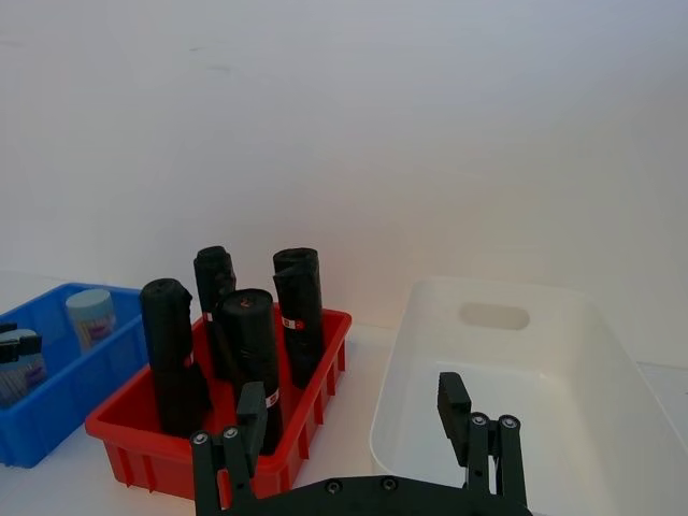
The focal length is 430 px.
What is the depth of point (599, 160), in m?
0.45
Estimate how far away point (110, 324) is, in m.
0.53
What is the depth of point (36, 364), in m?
0.45
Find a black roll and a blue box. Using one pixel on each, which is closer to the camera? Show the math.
Black roll: pixel (297, 268), depth ≈ 42.4 cm
Blue box: pixel (37, 424), depth ≈ 38.3 cm
Comparison: 38.3 < 42.4
Closer to the camera: blue box
